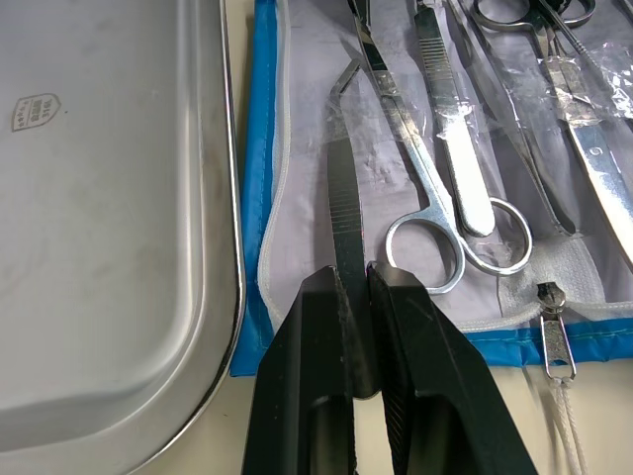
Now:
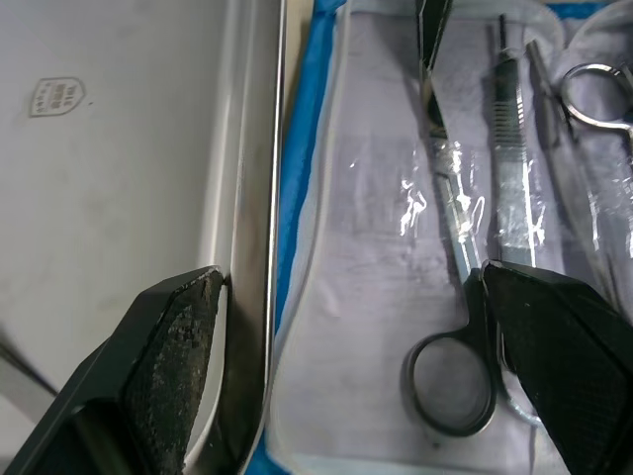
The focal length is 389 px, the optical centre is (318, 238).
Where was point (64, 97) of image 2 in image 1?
[42, 110]
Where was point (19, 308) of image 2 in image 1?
[23, 287]
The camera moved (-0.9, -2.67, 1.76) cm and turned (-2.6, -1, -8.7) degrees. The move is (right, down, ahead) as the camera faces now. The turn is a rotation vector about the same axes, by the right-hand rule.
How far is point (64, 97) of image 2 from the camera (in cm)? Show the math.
Match in image 1: (42, 110)
Lens distortion: too large to triangulate
Estimated depth ≈ 15.4 cm
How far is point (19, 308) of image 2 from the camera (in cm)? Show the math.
Match in image 1: (23, 287)
Lens distortion: too large to triangulate
Estimated depth ≈ 12.1 cm
